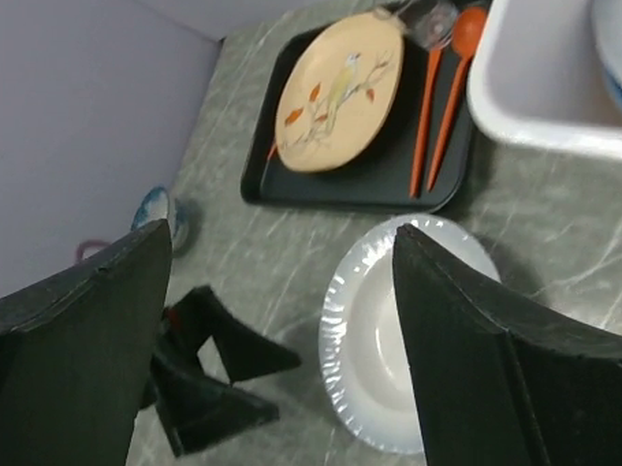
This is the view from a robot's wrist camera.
The TCP must translate sideways to align with the white plate at [364, 365], by 6.2 centimeters to the right.
The approach depth from the fingertips to the white plate at [364, 365] is about 8.3 centimeters.
